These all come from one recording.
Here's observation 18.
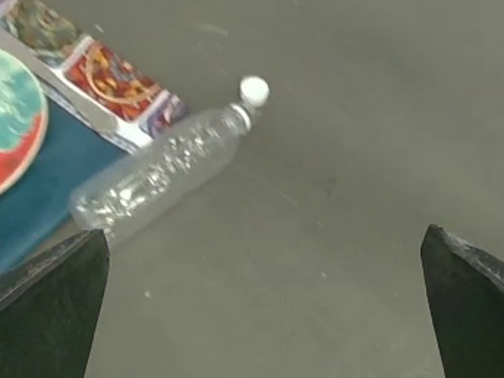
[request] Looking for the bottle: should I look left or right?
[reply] Left
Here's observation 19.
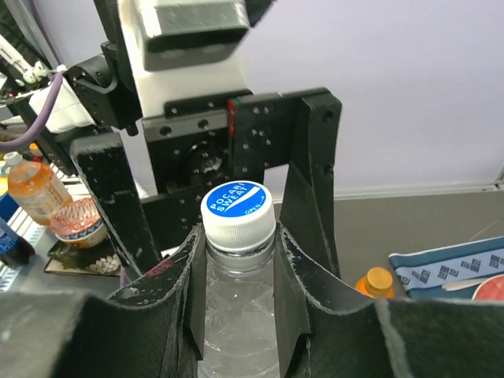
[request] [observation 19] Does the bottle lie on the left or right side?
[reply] Left
